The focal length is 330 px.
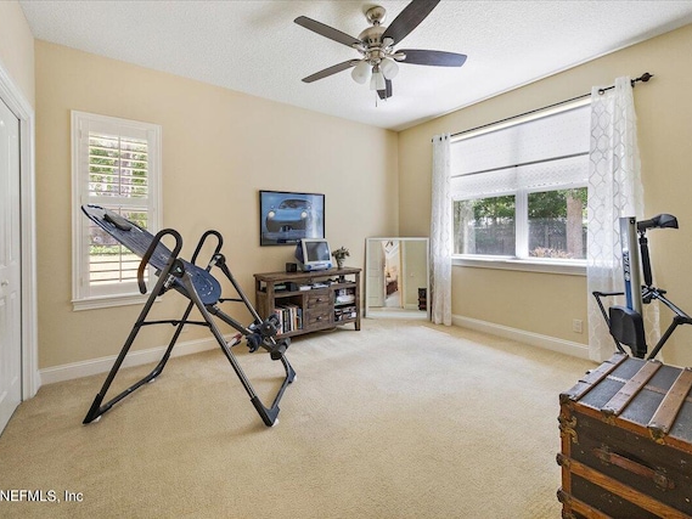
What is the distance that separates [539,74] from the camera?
351cm

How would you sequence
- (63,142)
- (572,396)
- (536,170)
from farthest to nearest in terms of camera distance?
1. (536,170)
2. (63,142)
3. (572,396)

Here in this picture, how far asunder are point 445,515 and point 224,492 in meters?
1.03

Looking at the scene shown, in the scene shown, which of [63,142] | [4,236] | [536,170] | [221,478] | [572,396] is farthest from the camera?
[536,170]

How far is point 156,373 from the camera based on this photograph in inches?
111

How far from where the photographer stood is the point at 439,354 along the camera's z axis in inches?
136

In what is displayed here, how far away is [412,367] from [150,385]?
2268 millimetres

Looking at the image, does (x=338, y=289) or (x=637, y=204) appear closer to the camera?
(x=637, y=204)

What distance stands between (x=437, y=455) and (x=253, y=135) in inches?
143

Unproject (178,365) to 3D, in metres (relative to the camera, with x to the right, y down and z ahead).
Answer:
(-1.61, 1.02, 3.17)

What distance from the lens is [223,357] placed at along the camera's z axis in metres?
3.38

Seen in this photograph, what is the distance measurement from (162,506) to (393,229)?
453 centimetres

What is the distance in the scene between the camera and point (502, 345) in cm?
374

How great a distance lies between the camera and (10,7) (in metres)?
2.12

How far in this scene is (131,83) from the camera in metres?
3.14

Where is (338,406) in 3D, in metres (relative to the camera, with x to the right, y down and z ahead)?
(-0.05, 1.06, 2.40)

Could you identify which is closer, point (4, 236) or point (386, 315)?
point (4, 236)

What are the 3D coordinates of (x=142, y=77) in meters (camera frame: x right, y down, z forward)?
(-1.98, -1.77, 3.20)

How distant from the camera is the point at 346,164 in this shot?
479cm

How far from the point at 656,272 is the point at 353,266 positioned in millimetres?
3250

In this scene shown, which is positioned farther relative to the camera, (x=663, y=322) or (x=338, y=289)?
(x=338, y=289)

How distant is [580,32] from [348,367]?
3461 millimetres

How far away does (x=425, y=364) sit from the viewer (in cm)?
319
